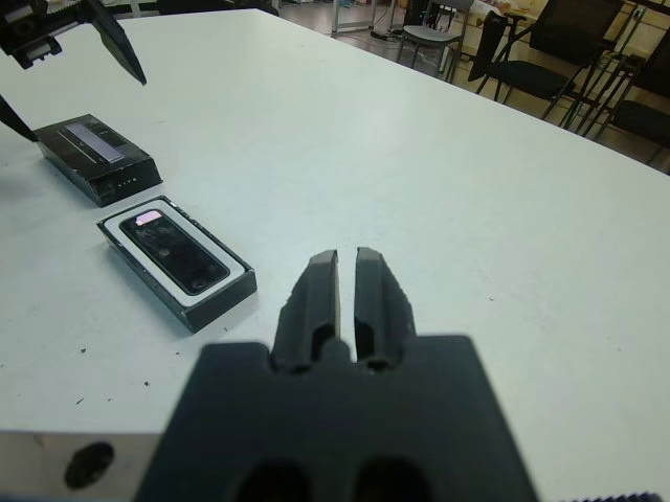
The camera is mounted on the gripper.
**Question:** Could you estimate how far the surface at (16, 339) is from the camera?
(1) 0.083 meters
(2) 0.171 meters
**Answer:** (2) 0.171 meters

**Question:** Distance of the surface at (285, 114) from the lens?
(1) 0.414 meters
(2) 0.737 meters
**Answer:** (1) 0.414 meters

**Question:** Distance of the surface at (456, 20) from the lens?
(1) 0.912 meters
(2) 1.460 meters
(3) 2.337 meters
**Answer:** (3) 2.337 meters

